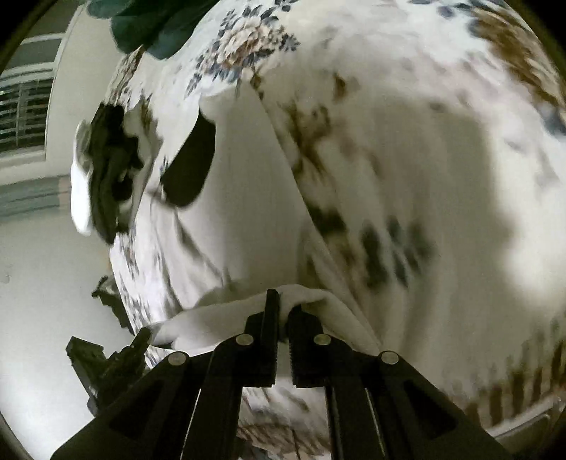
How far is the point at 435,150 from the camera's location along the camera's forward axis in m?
0.129

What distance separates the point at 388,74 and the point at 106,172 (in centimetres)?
49.1

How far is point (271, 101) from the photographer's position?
0.218 metres

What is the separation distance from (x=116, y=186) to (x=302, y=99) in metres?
0.430

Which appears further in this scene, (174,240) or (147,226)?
(147,226)

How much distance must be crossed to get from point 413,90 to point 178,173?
354 millimetres

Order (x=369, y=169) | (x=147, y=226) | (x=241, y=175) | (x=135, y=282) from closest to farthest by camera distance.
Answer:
(x=369, y=169) < (x=241, y=175) < (x=147, y=226) < (x=135, y=282)

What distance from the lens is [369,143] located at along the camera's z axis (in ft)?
0.539

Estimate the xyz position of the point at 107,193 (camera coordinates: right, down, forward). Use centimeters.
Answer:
(-38.5, -10.5, 36.5)

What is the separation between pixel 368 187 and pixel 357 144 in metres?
0.039

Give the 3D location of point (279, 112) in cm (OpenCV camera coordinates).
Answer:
(0.0, -14.3, 21.4)

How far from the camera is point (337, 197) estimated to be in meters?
0.191

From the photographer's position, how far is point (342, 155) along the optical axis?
181mm

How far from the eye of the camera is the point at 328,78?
17.3 cm

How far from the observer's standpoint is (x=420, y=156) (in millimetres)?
139

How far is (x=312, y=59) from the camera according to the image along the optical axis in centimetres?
17.8

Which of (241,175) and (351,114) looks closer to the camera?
(351,114)

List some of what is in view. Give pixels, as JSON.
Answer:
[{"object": "white garment", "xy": [244, 184]}]
